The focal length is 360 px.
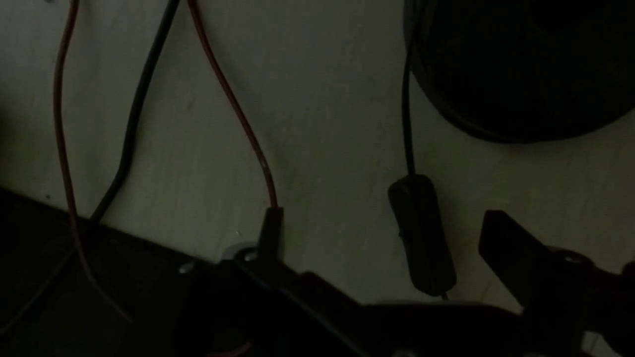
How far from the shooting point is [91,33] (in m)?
0.175

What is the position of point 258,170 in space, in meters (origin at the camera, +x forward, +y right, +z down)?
(0.183, -0.030, -0.005)

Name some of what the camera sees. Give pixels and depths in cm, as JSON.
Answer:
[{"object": "small black inline switch", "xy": [421, 236], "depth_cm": 16.7}]

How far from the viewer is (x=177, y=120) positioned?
0.590 feet

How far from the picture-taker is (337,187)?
18.4 cm

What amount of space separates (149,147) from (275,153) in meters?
0.064

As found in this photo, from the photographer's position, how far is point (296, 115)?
0.584 feet

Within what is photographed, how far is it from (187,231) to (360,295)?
3.82 inches

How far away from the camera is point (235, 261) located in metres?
0.111

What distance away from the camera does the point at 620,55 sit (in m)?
0.149

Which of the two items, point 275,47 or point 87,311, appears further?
point 87,311

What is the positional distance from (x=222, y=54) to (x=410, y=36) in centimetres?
8.7

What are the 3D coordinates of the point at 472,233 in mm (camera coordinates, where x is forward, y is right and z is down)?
(187, 79, 27)

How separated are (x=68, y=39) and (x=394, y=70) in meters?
0.154

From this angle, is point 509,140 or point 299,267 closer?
point 509,140

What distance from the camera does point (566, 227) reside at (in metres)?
0.187

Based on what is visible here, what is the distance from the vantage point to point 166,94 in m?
0.178
